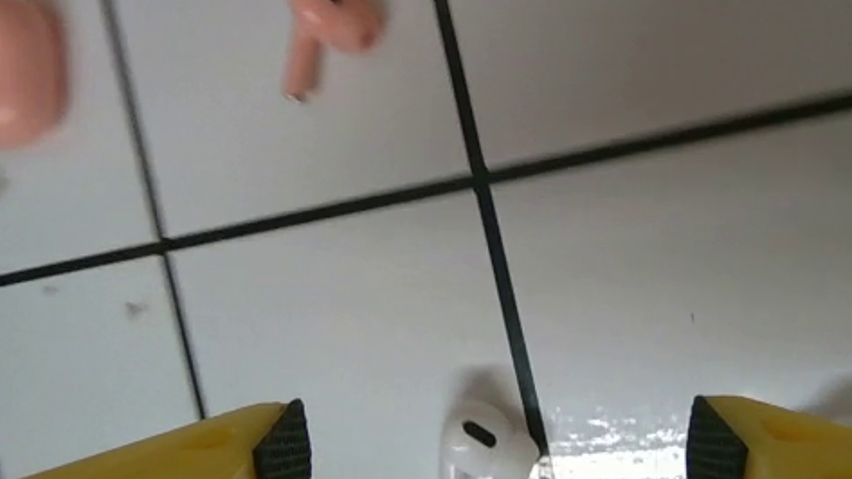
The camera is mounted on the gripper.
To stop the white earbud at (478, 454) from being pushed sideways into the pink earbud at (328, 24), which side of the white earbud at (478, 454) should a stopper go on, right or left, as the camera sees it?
left
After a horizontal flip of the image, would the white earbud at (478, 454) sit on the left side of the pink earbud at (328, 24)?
yes
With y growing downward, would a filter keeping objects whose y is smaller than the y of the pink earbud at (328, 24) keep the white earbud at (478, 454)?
no
